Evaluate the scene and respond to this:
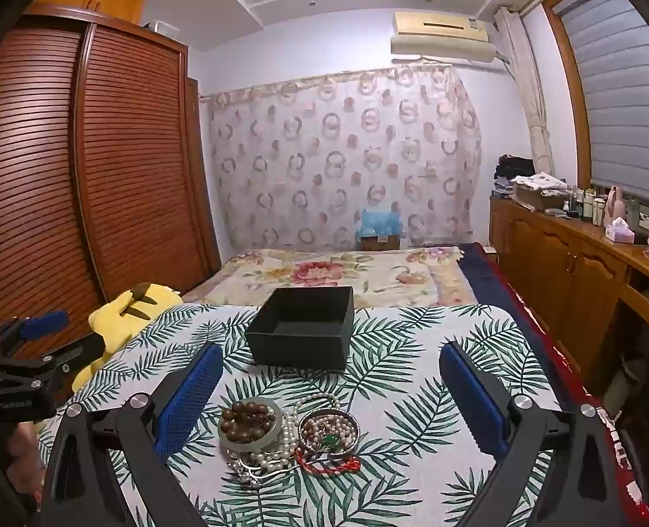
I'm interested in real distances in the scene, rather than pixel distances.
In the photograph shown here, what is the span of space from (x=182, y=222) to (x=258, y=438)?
1.303m

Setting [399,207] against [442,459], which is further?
[399,207]

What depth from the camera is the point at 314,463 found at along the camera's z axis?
19.9 cm

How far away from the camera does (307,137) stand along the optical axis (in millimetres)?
2024

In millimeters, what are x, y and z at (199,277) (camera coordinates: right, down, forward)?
(-700, 74, 1384)

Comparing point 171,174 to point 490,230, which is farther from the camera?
point 490,230

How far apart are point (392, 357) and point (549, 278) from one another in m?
1.436

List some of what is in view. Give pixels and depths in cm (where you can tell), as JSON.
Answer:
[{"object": "brown bead bracelet", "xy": [245, 418]}, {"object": "leaf-print tabletop", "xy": [419, 489], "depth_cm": 15.5}]

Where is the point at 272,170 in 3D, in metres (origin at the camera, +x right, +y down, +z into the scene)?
(-0.444, -0.793, 2.152)

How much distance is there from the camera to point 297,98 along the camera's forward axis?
1912 millimetres

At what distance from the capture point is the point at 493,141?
174.1cm

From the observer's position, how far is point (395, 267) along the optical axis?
4.271ft

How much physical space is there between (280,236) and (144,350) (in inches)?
78.82

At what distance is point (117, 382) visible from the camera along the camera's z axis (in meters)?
0.300

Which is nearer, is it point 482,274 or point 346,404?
point 346,404

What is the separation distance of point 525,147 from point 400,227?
4.537 feet

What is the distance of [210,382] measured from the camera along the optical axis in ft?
0.324

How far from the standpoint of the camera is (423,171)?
1.959 meters
